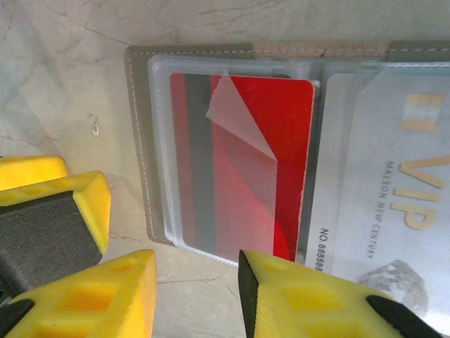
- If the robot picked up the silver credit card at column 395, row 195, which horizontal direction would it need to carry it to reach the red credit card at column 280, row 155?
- left
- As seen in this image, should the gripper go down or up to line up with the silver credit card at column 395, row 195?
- up
